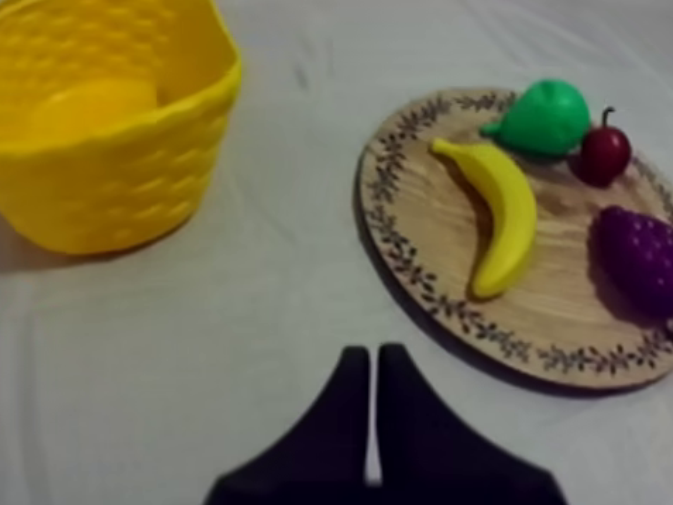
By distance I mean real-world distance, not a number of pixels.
The segment joining pixel [34, 122] and pixel [600, 106] has a length of 0.59 meters.
The range from the camera to the yellow basket seen at [98, 181] is 0.29 meters.
In camera coordinates, pixel [600, 106] has a depth of 0.56 meters.
The range from the camera to pixel [172, 265] is 0.36 meters.
The estimated depth of pixel [10, 377] from the camera is 0.29 meters.
In terms of distance to the camera, between pixel [34, 122] and pixel [250, 418] the larger belongs to pixel [34, 122].
